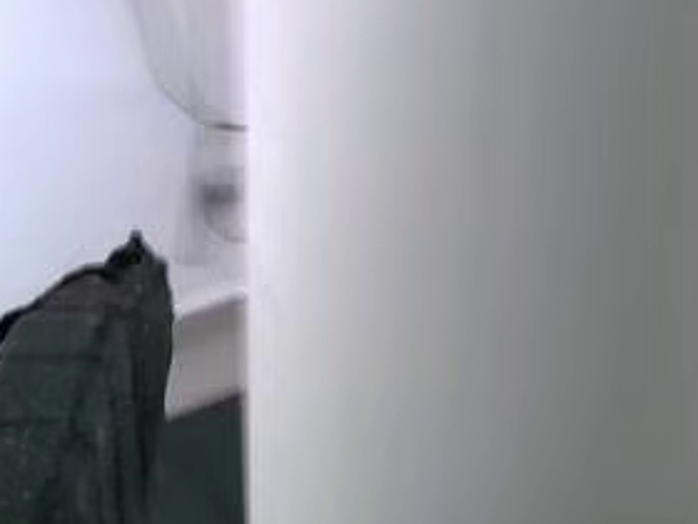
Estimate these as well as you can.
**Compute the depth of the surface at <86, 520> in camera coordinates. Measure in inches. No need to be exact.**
3in

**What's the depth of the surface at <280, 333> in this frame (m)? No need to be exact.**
0.06m

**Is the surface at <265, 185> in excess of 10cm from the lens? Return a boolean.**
false

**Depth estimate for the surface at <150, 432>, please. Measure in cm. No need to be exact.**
9cm

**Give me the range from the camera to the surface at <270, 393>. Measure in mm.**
61mm

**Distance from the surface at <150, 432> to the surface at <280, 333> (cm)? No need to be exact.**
4cm

